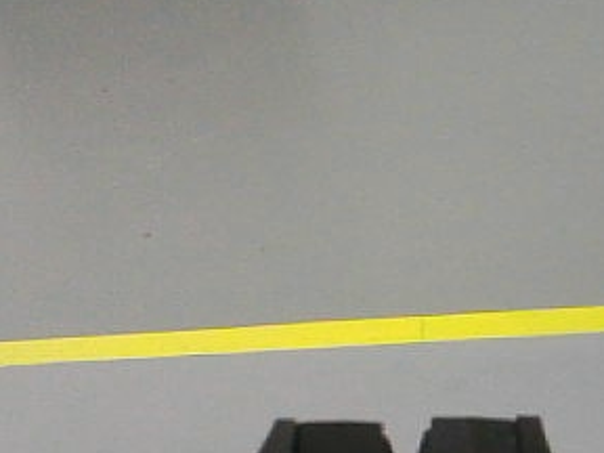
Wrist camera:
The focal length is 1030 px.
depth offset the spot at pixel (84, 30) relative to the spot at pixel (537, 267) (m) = 0.94
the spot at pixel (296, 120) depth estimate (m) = 1.99
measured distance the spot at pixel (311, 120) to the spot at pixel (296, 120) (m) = 0.03
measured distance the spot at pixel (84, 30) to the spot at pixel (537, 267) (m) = 1.36
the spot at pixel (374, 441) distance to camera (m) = 0.13
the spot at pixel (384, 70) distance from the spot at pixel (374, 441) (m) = 2.01
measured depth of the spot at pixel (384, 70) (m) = 2.11
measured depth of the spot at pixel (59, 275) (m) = 1.69
